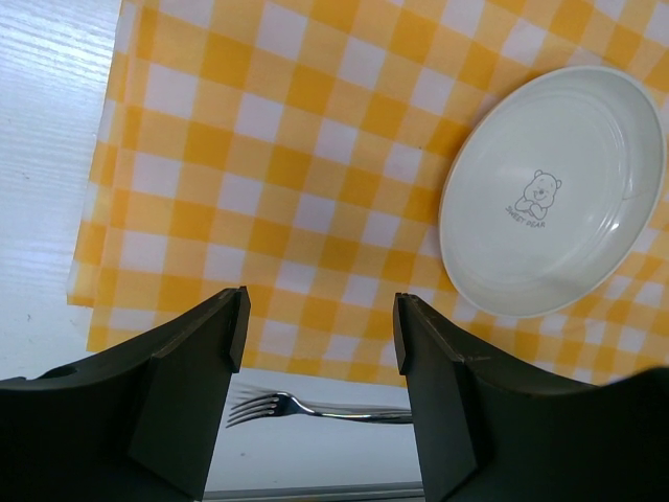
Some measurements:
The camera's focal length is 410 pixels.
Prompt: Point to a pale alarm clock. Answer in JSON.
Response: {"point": null}

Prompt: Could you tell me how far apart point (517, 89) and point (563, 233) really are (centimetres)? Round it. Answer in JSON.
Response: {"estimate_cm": 15}

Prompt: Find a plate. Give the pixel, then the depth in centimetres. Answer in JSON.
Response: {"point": [549, 194], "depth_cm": 33}

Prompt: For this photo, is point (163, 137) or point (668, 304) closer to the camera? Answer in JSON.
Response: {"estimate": "point (163, 137)"}

